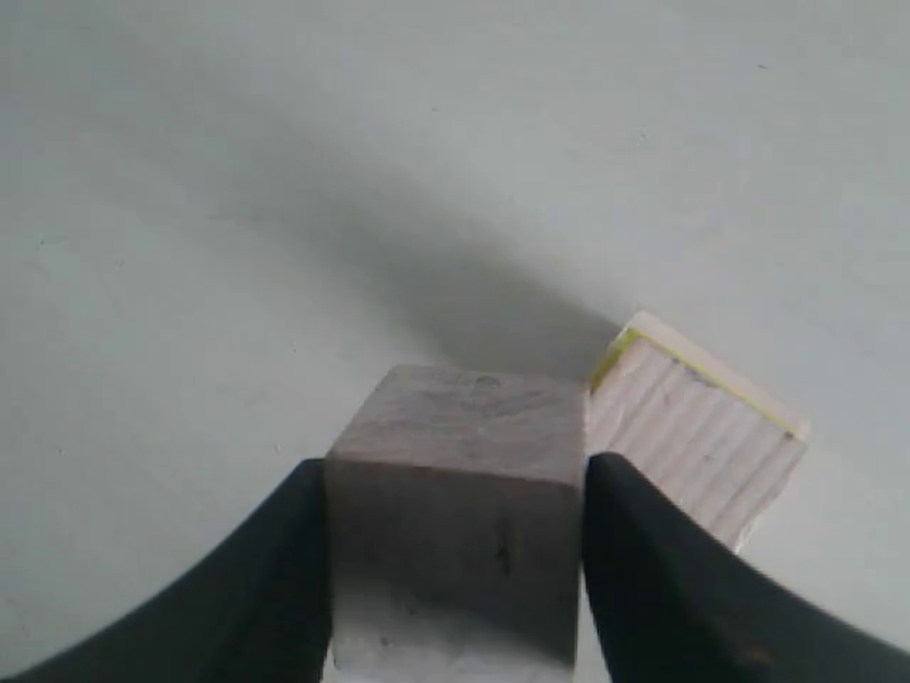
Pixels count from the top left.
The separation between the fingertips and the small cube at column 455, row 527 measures 0.8 inches.
